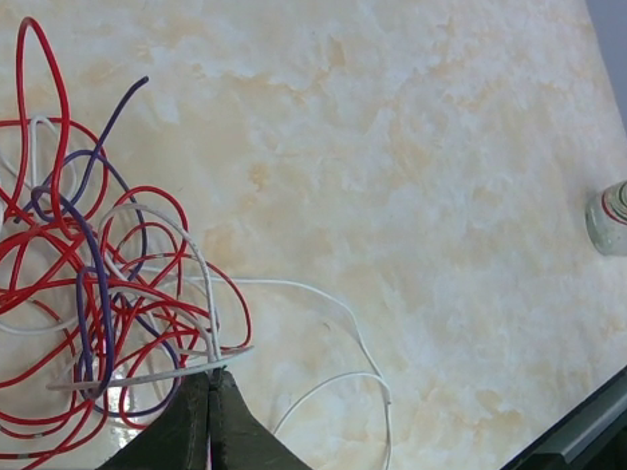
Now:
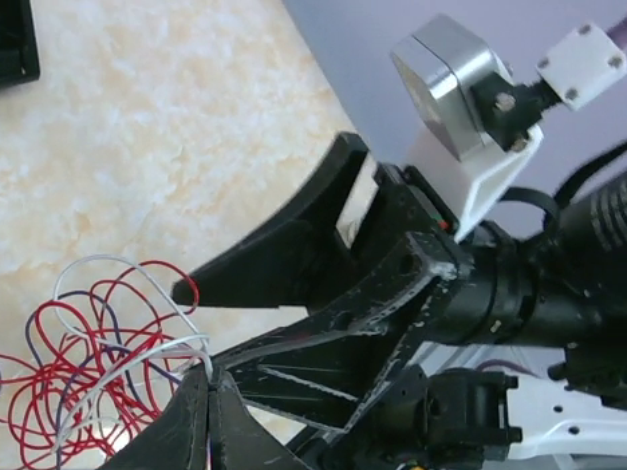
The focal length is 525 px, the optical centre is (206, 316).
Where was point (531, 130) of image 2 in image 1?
out of view
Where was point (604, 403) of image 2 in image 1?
out of view
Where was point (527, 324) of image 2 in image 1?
out of view
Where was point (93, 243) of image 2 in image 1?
[345, 85]
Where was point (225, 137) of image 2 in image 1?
[492, 27]
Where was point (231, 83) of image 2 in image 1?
out of view
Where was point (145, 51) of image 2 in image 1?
out of view
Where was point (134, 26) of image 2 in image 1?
out of view
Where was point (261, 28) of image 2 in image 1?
out of view
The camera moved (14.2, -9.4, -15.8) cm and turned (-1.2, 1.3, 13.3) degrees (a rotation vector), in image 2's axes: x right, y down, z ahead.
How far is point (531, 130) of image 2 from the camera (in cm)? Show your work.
Match in image 1: out of view, so can't triangulate
Depth by eye ≈ 18.6 cm
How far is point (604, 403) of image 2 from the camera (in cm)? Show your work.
Match in image 1: out of view, so can't triangulate
Depth by eye ≈ 27.5 cm
